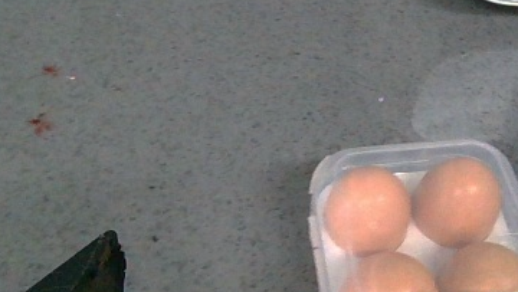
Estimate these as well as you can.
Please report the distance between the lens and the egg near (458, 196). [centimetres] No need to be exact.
27
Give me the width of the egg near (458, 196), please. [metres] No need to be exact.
0.04
